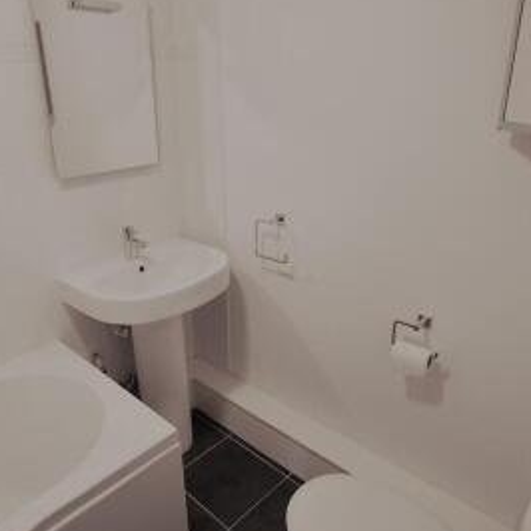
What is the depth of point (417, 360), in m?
1.20
